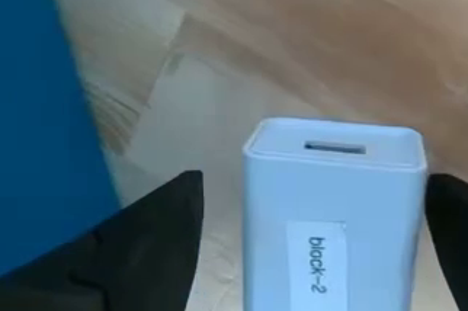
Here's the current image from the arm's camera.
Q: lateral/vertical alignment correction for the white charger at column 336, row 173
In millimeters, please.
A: 1 right; 16 up
